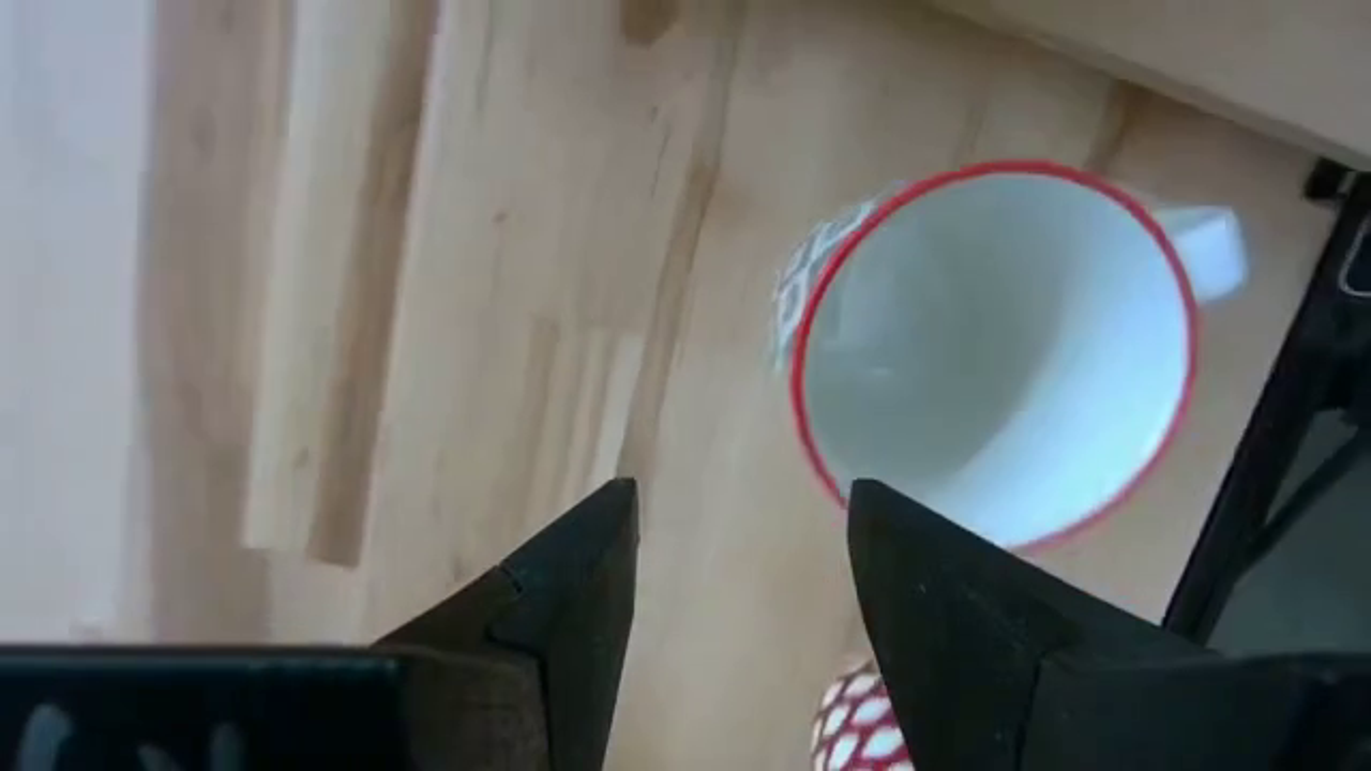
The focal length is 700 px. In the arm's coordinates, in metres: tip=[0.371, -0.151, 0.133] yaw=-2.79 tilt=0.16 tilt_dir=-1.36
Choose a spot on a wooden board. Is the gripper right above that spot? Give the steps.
Wooden board: at (1264, 61)
Going straight down, the gripper lands at: (710, 372)
Error right in the image ≈ 0.148 m
Error up in the image ≈ 0.092 m
Image right, in the arm's axes = (cos(yaw), sin(yaw)) = (cos(-2.79), sin(-2.79)) = (-0.939, -0.344)
Image up, in the arm's axes = (-sin(yaw), cos(yaw)) = (0.344, -0.939)
Move = error right × image right + error up × image up = 0.148 × (-0.939, -0.344) + 0.092 × (0.344, -0.939) = (-0.107, -0.137) m
Target = tip + move = (0.371, -0.151) + (-0.107, -0.137) = (0.264, -0.288) m
Length of the move = √((-0.107)² + (-0.137)²) = 0.174 m
Lined up (within 0.02 m)? 0.174 ≥ 0.02, so no
